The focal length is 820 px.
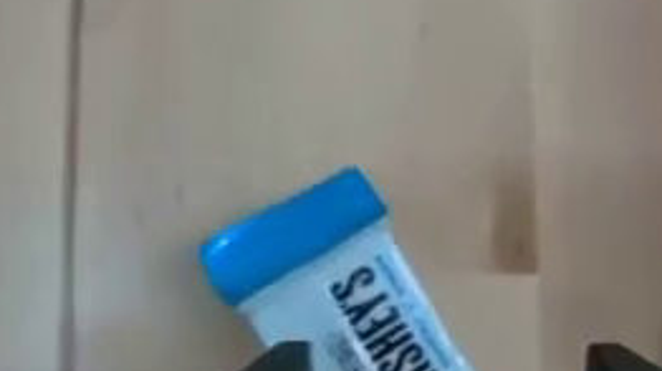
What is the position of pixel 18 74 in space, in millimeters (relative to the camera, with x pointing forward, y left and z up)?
(152, 55, 20)

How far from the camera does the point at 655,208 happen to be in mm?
163

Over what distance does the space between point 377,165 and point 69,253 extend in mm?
58

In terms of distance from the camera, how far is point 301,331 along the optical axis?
137 millimetres

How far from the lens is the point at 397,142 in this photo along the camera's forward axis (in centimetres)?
15.9

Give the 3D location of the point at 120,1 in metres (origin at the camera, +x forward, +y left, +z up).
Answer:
(0.157, 0.038, 0.034)

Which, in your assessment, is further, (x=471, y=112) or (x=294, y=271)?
(x=471, y=112)

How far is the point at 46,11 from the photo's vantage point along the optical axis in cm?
15.5

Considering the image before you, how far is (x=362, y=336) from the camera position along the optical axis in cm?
13.8

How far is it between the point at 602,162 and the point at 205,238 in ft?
0.262

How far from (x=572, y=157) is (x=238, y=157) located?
6.6 centimetres

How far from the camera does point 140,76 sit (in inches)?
6.09

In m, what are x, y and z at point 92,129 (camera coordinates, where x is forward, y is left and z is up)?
(0.152, 0.043, 0.010)

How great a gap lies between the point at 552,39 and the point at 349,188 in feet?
0.185

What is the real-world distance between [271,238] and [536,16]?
0.073 metres

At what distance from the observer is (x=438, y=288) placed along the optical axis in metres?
0.154

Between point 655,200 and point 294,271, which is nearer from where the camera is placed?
point 294,271

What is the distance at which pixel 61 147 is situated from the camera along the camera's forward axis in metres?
0.150

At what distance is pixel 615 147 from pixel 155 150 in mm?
90

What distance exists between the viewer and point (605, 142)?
0.538ft
